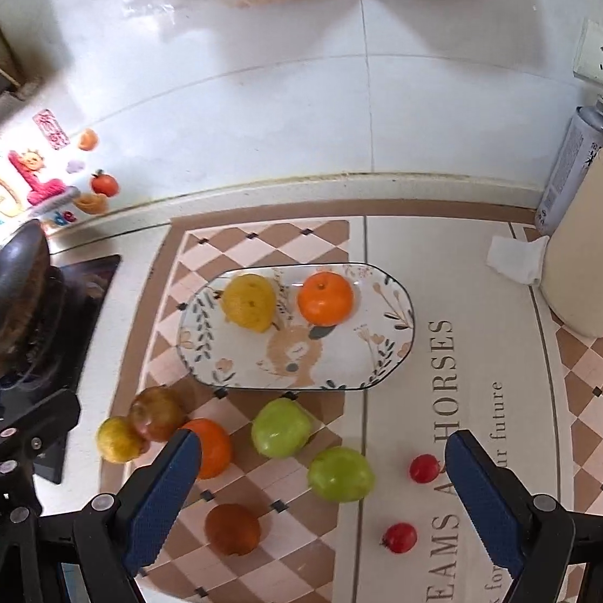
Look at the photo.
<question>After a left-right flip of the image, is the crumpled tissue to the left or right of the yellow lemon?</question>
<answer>Left</answer>
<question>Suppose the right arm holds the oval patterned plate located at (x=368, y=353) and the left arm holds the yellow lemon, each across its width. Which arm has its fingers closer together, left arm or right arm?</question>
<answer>Left arm</answer>
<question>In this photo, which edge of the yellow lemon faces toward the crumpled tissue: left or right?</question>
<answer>Right</answer>
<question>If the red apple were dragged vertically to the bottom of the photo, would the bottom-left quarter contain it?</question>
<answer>Yes</answer>
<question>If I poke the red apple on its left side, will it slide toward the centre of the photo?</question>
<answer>Yes</answer>
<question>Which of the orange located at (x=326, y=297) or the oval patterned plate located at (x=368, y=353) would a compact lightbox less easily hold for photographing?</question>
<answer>The oval patterned plate</answer>
